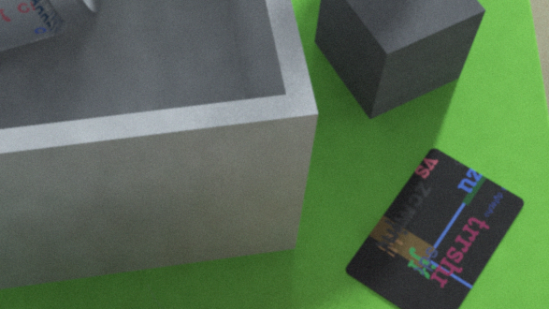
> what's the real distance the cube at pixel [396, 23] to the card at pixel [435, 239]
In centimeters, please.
As the crow flies, the cube at pixel [396, 23] to the card at pixel [435, 239] is 10.6 cm.
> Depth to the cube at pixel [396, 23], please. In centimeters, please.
The camera sees the cube at pixel [396, 23] at a depth of 44.3 cm.
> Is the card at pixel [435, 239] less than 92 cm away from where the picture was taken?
yes
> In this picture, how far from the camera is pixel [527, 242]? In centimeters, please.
The depth at pixel [527, 242] is 45.1 cm.
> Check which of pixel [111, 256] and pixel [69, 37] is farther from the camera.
Of the two, pixel [111, 256] and pixel [69, 37], the farther is pixel [69, 37].
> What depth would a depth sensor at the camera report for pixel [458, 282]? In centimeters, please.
Along the camera's viewing axis, pixel [458, 282] is 43.8 cm out.
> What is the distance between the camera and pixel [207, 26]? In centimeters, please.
From the lens, pixel [207, 26] is about 50.4 cm away.
